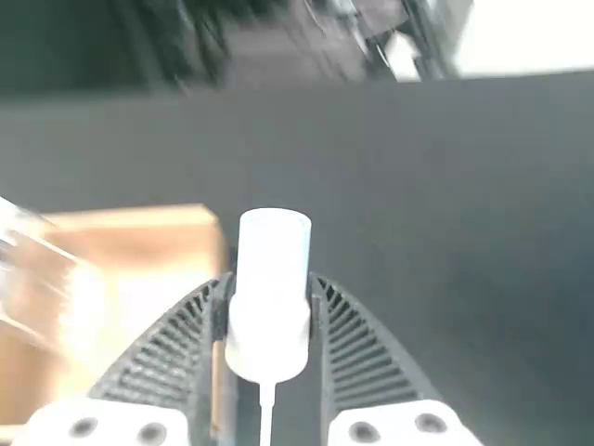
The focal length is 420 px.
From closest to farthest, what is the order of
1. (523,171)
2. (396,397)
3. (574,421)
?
(396,397), (574,421), (523,171)

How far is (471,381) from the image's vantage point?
0.975ft

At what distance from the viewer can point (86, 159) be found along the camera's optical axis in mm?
431

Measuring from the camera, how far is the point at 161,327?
0.330ft

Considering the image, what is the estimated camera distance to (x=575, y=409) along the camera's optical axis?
28.2 centimetres

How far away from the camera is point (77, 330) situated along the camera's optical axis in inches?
13.41

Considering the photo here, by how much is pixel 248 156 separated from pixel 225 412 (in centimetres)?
22.8

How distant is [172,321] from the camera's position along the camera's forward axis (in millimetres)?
104

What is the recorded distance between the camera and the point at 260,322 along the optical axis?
115 millimetres

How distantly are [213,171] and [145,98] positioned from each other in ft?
0.448

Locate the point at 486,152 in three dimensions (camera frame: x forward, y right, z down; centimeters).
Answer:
(38.4, 17.8, -6.0)

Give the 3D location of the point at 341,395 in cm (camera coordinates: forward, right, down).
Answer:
(8.3, 1.0, 3.5)

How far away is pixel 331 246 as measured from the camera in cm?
35.5

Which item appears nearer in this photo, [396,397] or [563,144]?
[396,397]

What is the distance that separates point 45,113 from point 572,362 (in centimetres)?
54.8

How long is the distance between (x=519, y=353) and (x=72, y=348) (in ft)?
1.108

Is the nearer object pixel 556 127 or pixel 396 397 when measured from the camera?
pixel 396 397

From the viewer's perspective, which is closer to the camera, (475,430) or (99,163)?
(475,430)

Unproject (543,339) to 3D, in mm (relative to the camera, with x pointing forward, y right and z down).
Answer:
(305, 182, 87)

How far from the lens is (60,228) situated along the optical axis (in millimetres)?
331

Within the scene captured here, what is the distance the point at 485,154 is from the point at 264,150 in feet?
0.671

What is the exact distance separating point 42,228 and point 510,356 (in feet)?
1.175

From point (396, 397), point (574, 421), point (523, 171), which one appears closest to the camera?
point (396, 397)
